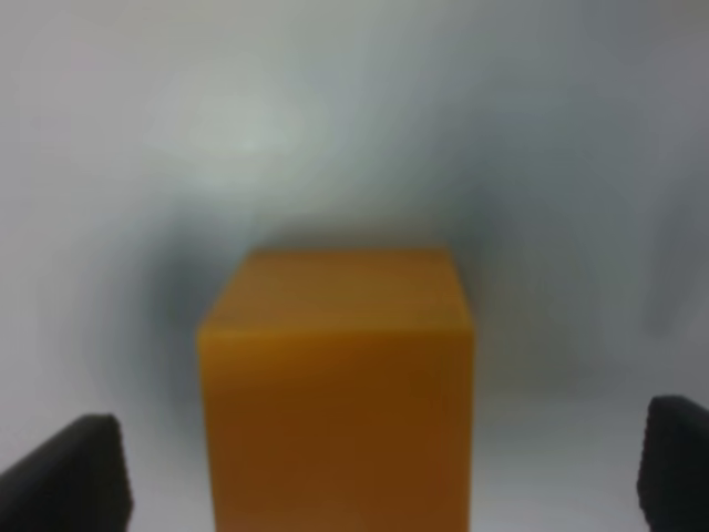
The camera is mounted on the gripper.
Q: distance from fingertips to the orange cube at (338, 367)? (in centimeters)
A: 1.7
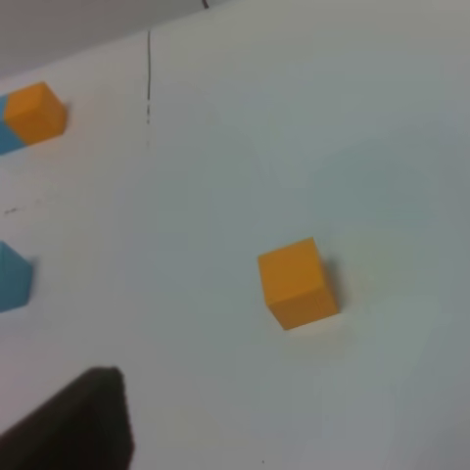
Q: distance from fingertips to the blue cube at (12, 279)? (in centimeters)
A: 42.0
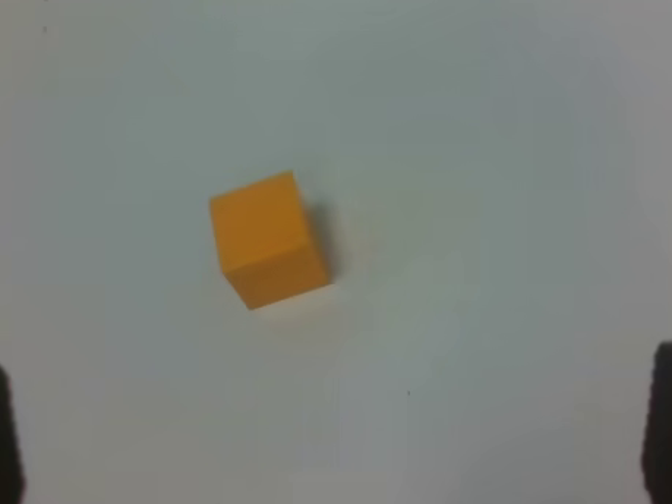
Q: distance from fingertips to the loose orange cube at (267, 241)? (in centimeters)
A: 25.8
